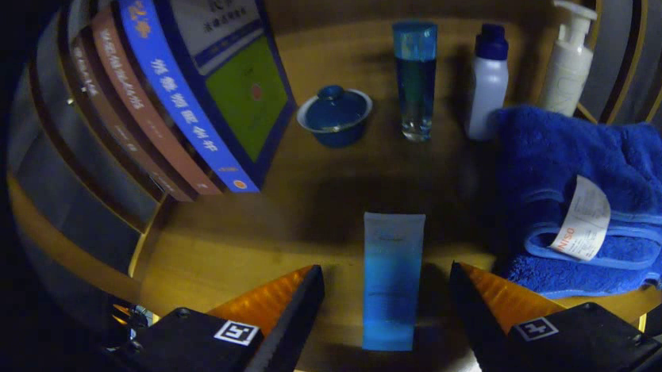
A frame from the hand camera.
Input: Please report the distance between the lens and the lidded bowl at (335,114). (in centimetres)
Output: 23
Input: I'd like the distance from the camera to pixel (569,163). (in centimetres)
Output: 11
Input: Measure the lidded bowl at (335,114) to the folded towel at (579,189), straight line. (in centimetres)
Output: 21
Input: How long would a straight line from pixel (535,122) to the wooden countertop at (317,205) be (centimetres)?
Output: 20
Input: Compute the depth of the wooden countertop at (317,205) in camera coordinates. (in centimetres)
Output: 24
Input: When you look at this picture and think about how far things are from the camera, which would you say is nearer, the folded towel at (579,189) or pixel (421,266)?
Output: folded towel at (579,189)
